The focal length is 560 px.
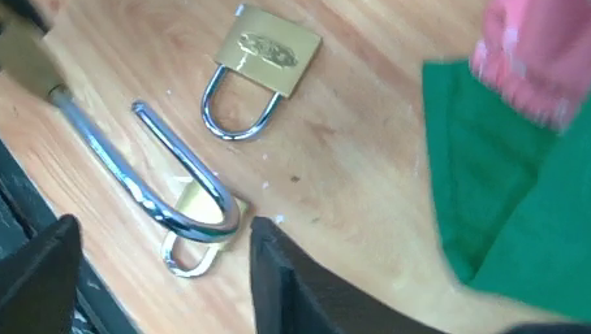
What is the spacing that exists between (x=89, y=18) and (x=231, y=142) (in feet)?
0.56

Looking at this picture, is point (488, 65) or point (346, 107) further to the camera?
point (346, 107)

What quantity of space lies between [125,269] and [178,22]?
203 mm

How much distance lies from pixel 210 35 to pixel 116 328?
0.794 ft

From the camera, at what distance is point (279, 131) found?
0.42 metres

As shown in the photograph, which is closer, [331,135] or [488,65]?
[488,65]

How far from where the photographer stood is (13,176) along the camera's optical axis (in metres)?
0.45

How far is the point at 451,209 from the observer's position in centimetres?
39.4

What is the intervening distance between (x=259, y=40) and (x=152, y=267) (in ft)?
0.62

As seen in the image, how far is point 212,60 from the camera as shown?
1.433 ft

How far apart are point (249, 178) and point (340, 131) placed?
74 millimetres

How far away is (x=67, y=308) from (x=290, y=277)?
0.06 meters

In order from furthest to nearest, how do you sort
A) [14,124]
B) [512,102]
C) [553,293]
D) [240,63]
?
[14,124] → [240,63] → [512,102] → [553,293]

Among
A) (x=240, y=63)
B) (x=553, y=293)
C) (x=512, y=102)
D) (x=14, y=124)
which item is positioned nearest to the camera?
(x=553, y=293)

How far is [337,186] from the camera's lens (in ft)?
1.35

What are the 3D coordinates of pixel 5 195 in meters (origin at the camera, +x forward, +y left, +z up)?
(0.450, 0.250, -0.025)

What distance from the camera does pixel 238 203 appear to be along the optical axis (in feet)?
1.34

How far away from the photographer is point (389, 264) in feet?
1.31

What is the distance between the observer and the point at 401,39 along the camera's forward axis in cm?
41.9

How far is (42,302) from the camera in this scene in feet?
0.32

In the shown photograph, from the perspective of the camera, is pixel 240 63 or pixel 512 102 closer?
pixel 512 102

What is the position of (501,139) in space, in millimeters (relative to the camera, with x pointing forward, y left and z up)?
(397, -132, 18)

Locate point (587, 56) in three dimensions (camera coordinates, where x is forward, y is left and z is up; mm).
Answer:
(299, -139, 54)
